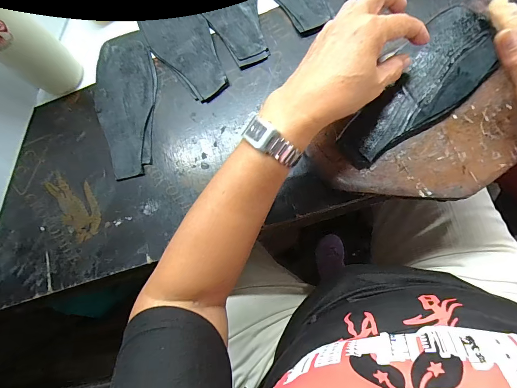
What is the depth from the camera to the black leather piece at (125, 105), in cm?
39.5
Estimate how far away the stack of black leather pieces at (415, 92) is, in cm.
30.6
